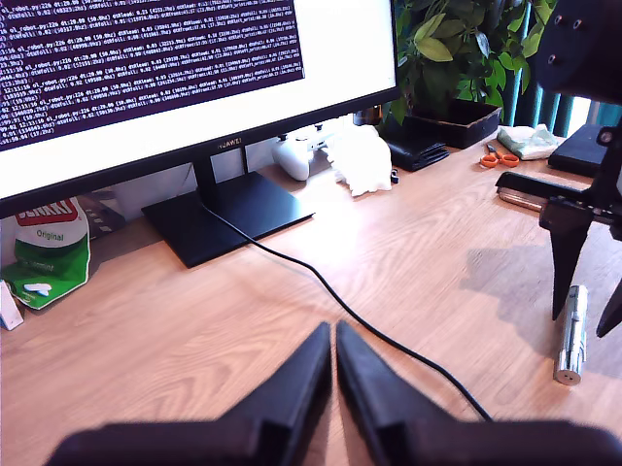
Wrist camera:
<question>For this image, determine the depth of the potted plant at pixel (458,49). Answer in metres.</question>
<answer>roughly 0.66 meters</answer>
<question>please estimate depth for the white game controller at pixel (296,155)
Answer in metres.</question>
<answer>roughly 0.68 meters</answer>
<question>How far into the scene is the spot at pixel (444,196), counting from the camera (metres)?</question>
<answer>roughly 0.61 meters</answer>
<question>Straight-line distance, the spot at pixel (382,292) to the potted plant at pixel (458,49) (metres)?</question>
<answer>roughly 0.43 meters</answer>
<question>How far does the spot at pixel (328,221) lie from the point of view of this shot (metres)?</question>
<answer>roughly 0.58 meters</answer>
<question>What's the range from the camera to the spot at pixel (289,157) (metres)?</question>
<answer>roughly 0.68 meters</answer>
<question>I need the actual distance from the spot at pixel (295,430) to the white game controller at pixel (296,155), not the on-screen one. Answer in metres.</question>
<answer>roughly 0.62 meters</answer>
